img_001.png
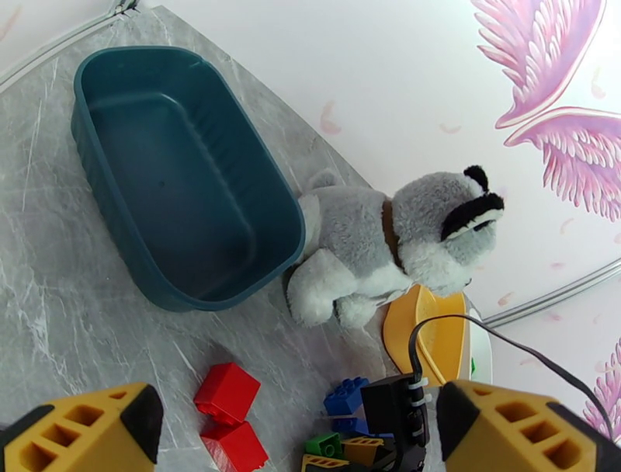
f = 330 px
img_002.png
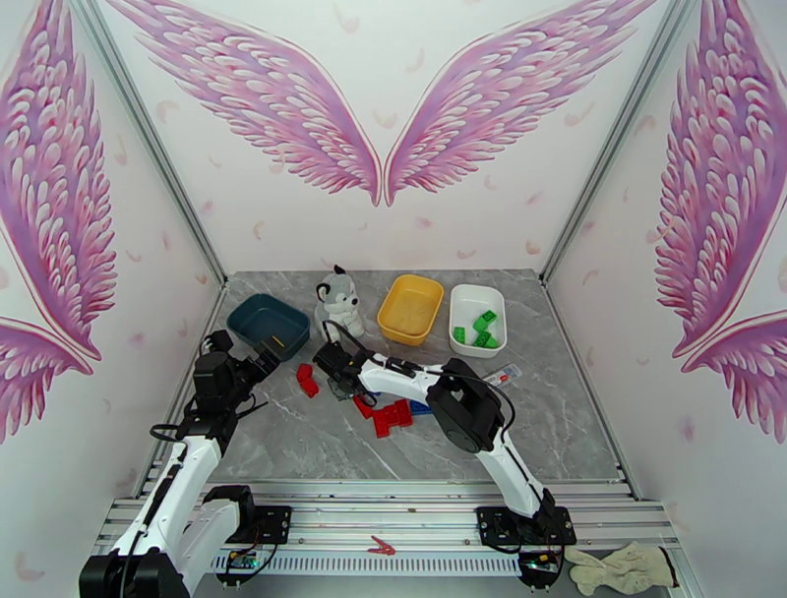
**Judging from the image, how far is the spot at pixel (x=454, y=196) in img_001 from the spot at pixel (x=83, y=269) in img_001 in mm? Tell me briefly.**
Straight line: 300 mm.

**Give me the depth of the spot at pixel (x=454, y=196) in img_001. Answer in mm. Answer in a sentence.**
I'd say 248 mm.

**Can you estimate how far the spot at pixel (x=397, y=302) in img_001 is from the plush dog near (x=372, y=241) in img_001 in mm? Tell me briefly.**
About 206 mm, straight-line.

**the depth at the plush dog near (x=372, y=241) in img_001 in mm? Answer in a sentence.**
The depth is 289 mm.

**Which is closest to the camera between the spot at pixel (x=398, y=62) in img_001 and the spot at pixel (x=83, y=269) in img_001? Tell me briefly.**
Looks like the spot at pixel (x=83, y=269) in img_001.

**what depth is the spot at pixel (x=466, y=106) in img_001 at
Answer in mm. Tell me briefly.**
About 438 mm.

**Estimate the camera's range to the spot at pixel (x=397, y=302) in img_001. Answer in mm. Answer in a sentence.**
The spot at pixel (x=397, y=302) in img_001 sits about 458 mm away.

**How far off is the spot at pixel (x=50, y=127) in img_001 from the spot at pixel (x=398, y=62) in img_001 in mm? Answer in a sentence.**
The distance is about 455 mm.

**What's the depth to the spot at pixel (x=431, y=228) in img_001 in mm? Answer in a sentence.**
It's 252 mm away.

